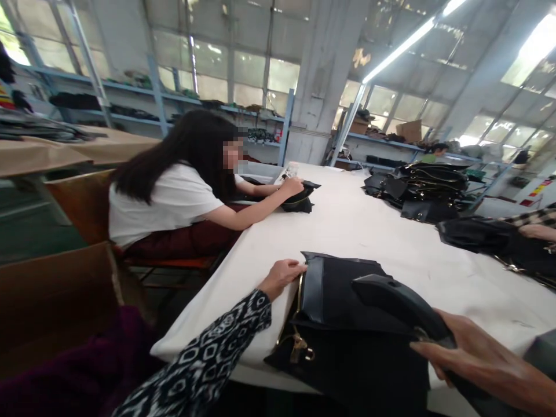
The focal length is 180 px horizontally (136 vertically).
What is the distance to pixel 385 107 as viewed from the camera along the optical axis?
10.286 ft

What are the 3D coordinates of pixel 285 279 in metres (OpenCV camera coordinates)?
(0.017, 0.179, 0.339)

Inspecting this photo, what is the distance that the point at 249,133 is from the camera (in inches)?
135.44

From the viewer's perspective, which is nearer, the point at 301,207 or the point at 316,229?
the point at 316,229

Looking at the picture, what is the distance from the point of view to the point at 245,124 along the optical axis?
11.345 feet

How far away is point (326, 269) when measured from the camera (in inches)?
16.31

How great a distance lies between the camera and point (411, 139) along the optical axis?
2764mm

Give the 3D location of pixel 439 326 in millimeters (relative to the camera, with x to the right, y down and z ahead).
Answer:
(193, 189, 173)

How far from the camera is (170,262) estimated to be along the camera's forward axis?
94.7 centimetres

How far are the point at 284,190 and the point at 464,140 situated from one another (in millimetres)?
5305

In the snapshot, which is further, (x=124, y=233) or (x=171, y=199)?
(x=124, y=233)

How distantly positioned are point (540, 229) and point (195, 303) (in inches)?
50.21

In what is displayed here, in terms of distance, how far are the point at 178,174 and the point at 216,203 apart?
0.159m

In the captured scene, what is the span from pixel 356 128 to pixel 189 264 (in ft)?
11.330

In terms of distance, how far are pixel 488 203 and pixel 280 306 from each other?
4.170 m

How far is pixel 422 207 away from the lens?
911mm

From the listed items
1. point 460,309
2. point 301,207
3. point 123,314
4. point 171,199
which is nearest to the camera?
point 460,309

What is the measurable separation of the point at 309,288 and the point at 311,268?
0.066 meters

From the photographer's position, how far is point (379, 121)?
9.613 ft

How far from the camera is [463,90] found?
8.929ft

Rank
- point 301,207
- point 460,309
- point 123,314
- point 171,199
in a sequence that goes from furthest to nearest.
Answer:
point 301,207 → point 171,199 → point 123,314 → point 460,309

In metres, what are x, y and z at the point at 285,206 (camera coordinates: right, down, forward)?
(0.041, -0.013, 0.798)
